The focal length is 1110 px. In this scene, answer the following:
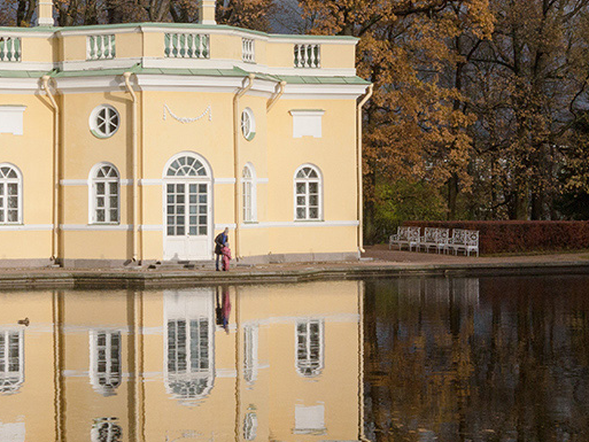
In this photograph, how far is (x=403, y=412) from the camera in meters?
11.4

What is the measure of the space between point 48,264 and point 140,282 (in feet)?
12.9

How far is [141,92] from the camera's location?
90.6ft

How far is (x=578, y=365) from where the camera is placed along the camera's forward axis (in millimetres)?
14566

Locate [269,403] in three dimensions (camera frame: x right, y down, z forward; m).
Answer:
(-0.27, 1.90, 11.65)

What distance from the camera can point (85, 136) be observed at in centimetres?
2816

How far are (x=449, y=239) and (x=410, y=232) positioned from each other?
193cm

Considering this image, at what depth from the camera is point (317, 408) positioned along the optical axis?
37.7ft

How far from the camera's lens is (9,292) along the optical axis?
2451 cm

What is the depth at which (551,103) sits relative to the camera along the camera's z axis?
4048 cm

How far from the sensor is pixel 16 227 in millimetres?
28253

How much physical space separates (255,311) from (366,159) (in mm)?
16482

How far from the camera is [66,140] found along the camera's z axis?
1114 inches

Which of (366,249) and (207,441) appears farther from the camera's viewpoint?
(366,249)

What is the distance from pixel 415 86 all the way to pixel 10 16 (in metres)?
15.4

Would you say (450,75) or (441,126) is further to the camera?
(450,75)

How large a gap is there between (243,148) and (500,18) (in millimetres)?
15553

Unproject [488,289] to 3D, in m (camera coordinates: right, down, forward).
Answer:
(4.54, 1.61, 26.42)

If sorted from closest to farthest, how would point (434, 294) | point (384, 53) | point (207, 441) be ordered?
point (207, 441) → point (434, 294) → point (384, 53)

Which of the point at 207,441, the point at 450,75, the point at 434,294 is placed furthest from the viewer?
the point at 450,75

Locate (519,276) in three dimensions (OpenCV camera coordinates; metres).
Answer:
(6.16, 1.50, 30.96)

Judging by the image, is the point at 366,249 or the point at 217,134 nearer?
the point at 217,134

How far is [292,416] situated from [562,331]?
8.42 m
